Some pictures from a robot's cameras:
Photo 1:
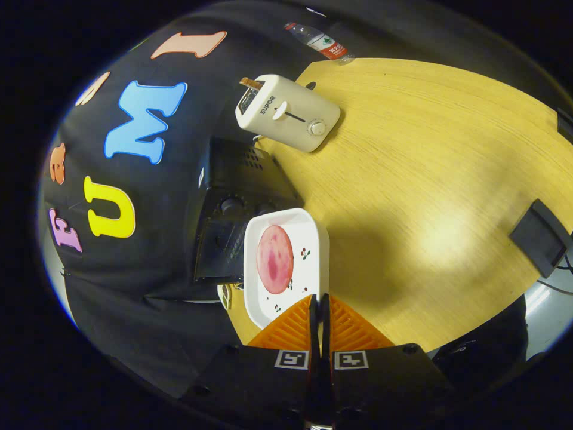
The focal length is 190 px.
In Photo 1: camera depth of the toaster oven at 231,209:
29.5 centimeters
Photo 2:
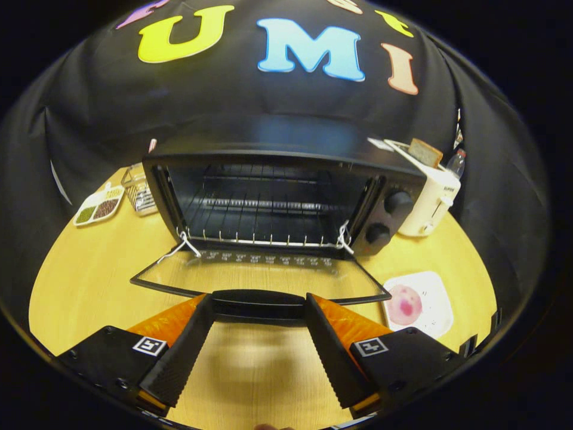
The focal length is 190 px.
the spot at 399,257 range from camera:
33.3 centimeters
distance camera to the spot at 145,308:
18.1 centimeters
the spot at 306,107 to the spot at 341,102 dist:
13.1 centimeters
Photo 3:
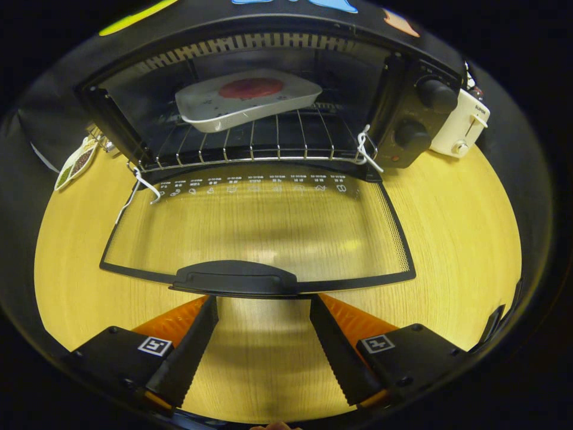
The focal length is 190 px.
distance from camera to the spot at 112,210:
18.4 centimeters
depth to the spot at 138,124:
13.2 centimeters
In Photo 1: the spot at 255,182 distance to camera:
33.5 centimeters
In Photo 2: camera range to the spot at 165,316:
8.5 centimeters
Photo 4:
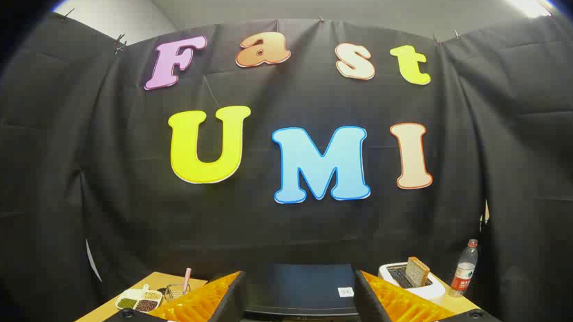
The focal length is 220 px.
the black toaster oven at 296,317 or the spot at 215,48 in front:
the black toaster oven at 296,317
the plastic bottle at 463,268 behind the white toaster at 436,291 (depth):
12.2 centimeters
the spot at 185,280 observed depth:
49.9 centimeters
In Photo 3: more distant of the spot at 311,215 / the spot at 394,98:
the spot at 311,215
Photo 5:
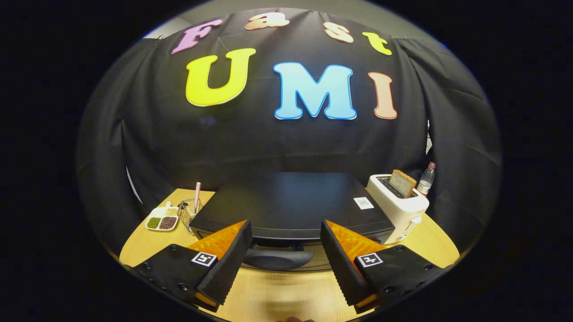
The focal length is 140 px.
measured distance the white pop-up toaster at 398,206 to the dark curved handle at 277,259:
29.2 centimeters
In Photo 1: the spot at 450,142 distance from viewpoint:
15.2 centimeters
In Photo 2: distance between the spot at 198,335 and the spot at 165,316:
2.5 centimeters
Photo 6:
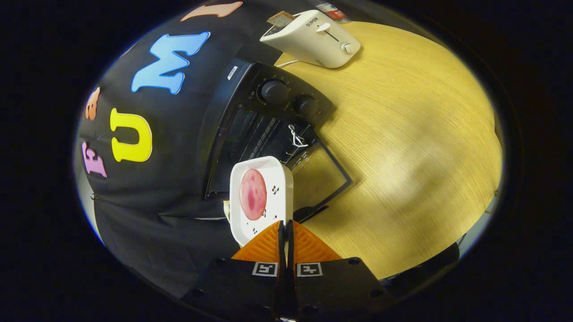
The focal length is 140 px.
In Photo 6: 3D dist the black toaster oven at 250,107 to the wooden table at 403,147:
23.0 centimeters
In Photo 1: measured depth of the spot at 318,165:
37.5 centimeters
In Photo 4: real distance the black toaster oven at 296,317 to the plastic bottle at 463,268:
56.5 centimeters
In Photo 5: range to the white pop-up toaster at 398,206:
25.0 centimeters
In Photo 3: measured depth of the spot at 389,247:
17.7 centimeters
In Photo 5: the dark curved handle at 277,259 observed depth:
13.2 centimeters
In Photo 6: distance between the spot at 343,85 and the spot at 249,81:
21.3 centimeters
